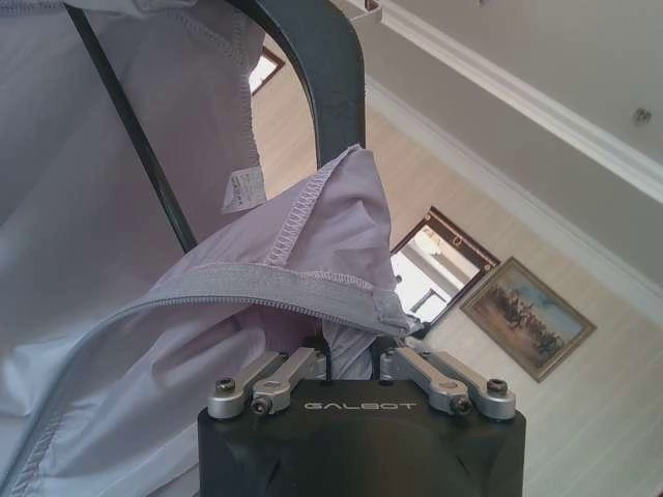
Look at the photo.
The camera sees the point at 455,344 at a depth of 3.34 m.
The depth of the point at 486,61 is 2.72 m.
The point at 585,203 sits 2.91 m from the camera.
Measured from the camera, the point at 511,284 is 3.33 m away.
In camera coordinates, the point at 654,359 has a depth of 2.95 m.
The range from the camera to the point at 608,356 is 3.03 m.
The estimated depth of the point at 631,229 from the camera is 2.73 m.
The actual distance between the point at 654,359 and the point at 455,344 is close to 1.40 m.
